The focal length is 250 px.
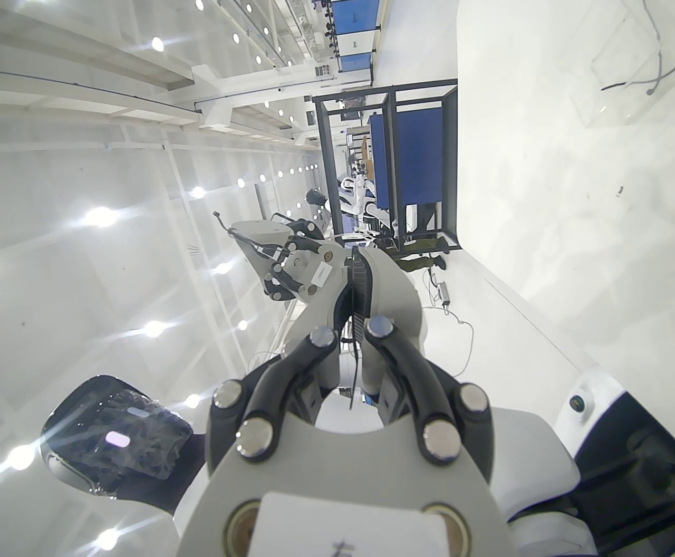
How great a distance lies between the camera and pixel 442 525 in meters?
0.045

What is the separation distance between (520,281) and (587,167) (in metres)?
0.219

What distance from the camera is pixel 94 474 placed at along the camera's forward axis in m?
0.320

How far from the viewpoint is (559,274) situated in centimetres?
35.7

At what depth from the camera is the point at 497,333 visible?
1.864m

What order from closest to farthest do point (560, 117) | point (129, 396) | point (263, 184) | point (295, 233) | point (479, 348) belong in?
point (295, 233) → point (560, 117) → point (129, 396) → point (479, 348) → point (263, 184)

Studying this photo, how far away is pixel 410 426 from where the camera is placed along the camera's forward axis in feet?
0.205

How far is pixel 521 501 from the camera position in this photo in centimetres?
35.2

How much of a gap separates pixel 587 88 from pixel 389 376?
0.408m

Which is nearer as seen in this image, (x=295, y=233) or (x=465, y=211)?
(x=295, y=233)

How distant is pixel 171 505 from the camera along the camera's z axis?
371 millimetres

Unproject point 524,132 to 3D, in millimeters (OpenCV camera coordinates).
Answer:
(288, -216, 400)

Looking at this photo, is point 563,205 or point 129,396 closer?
point 563,205

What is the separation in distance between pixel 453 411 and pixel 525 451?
1.674 feet

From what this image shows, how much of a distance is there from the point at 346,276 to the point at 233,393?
0.067 m

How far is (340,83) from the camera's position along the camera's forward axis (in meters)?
5.131

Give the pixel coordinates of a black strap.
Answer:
(356,353)

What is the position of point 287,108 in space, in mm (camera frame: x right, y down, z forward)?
(-1594, -4256, 6713)
